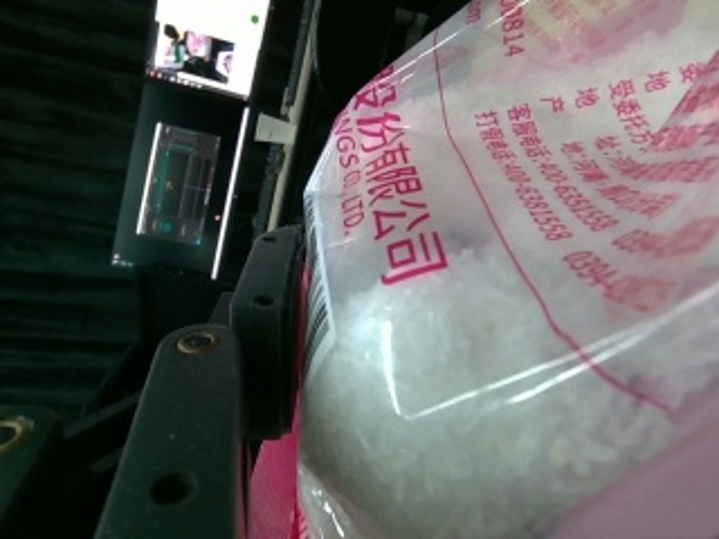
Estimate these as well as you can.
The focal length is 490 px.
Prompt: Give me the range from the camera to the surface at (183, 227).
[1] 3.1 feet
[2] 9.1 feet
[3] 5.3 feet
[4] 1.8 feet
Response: 3

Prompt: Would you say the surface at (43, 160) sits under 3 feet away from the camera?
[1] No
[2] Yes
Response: 1

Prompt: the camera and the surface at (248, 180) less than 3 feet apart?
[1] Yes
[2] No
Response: 2

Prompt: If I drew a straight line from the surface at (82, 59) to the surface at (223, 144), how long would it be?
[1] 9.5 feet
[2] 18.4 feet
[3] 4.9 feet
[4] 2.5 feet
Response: 4

